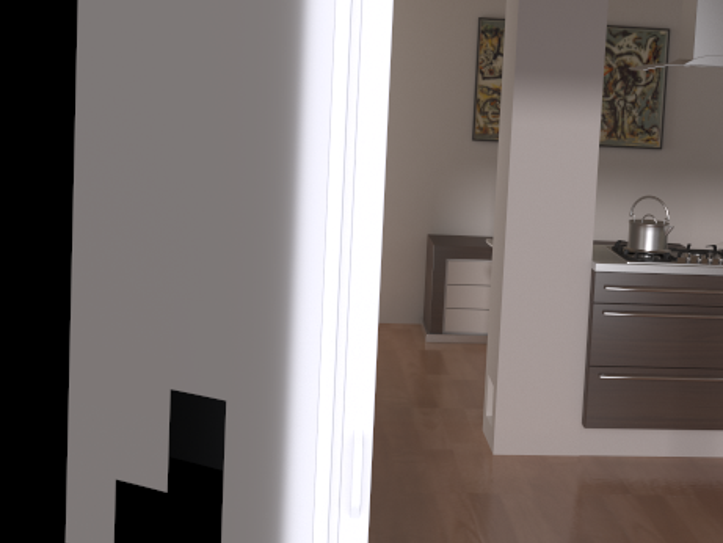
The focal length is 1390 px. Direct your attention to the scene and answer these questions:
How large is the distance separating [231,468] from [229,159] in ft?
1.95

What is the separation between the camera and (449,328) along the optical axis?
8.69 metres

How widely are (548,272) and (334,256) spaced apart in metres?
3.64

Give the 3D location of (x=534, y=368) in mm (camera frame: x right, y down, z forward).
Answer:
(780, 437, 6285)

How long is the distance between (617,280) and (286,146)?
3.75 meters

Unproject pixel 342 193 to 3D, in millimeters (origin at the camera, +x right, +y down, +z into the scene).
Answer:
(-35, -148, 2666)

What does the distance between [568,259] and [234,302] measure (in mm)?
3712

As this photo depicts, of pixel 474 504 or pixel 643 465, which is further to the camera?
pixel 643 465

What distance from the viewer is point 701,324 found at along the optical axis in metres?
6.20

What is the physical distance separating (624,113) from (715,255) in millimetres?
2716

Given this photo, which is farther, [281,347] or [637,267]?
[637,267]

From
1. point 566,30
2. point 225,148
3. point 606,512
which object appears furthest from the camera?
point 566,30

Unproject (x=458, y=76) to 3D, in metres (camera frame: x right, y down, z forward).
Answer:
(0.63, -1.27, 8.98)

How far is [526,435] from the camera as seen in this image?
6.33 metres

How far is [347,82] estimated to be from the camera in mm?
2630

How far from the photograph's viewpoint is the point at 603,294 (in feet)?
20.2

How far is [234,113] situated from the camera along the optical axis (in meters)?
2.63

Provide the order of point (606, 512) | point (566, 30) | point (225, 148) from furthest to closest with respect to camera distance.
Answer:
1. point (566, 30)
2. point (606, 512)
3. point (225, 148)

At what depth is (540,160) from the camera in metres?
6.13

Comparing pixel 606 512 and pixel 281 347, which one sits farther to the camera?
pixel 606 512

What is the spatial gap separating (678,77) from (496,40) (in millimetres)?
1247

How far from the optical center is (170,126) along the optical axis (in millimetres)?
2627

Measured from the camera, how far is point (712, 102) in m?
9.07
